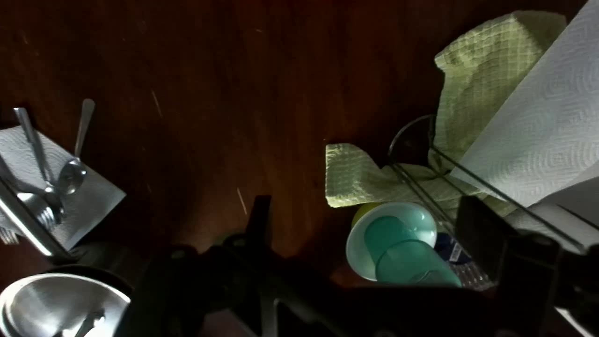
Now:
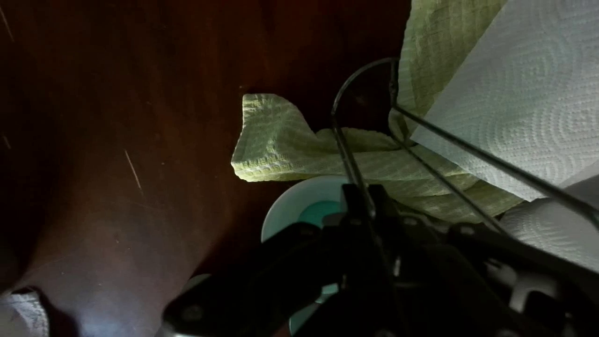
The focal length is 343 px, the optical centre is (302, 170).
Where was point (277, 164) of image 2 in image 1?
[362, 197]
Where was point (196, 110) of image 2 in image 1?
[291, 157]
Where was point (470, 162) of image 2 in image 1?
[487, 186]
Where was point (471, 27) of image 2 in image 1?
[488, 99]
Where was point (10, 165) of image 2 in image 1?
[150, 205]
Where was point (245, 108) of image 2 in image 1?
[327, 154]
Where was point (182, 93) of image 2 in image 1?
[282, 146]
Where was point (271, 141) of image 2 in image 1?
[357, 181]
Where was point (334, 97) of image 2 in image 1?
[389, 142]
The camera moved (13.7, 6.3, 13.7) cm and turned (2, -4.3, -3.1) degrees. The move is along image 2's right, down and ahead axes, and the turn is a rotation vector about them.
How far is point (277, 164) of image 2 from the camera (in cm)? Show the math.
In image 1: (362, 197)
Lens distortion: small
Without the rotation = (362, 197) rotated by (-2, 4.3, 3.1) degrees = (387, 214)
Disparity in x = 387 - 277 = 110 px
Pixels from centre = 387 - 302 = 85 px
Depth = (focal length · move right - pixels from centre · move ahead) / disparity = (343 · 13.7 - 85 · 13.7) / 110 = (4699.1 - 1164.5) / 110 = 3534.6 / 110 = 32.1 cm
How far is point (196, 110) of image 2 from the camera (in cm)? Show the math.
In image 1: (291, 157)
Lens distortion: small
Without the rotation = (291, 157) rotated by (-2, 4.3, 3.1) degrees = (317, 169)
Disparity in x = 317 - 196 = 121 px
Pixels from centre = 317 - 302 = 15 px
Depth = (focal length · move right - pixels from centre · move ahead) / disparity = (343 · 13.7 - 15 · 13.7) / 121 = (4699.1 - 205.5) / 121 = 4493.6 / 121 = 37.1 cm
